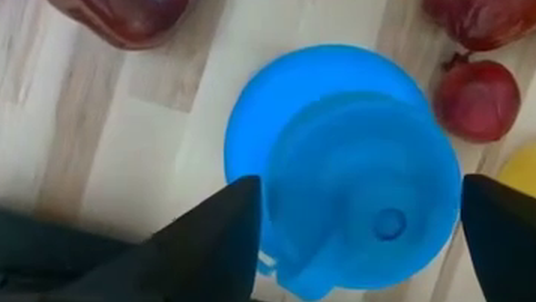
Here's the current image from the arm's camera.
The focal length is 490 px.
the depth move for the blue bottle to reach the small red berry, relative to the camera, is farther
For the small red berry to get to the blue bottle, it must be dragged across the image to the left.
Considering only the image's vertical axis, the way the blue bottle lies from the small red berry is down.
